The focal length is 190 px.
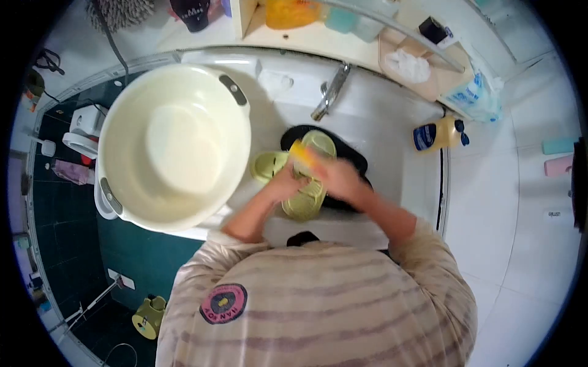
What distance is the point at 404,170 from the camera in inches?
20.22

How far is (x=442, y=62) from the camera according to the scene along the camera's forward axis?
0.700 ft

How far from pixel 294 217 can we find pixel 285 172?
103mm

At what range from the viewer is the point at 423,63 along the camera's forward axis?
0.231 m

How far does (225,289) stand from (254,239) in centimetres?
14.4

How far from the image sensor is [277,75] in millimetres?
403

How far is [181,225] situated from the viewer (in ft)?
1.023

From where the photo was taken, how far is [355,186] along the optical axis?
1.366 feet

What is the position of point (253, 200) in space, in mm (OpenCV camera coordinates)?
(-89, 30, 365)

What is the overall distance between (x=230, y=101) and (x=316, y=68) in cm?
23.2

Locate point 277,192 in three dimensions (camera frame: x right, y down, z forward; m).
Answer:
(-0.043, 0.017, 0.387)

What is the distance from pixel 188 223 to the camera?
1.030 ft

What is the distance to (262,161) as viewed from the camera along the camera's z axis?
0.501 metres

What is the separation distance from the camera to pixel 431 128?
15.62 inches

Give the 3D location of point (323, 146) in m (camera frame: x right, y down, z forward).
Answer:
(0.064, -0.098, 0.479)
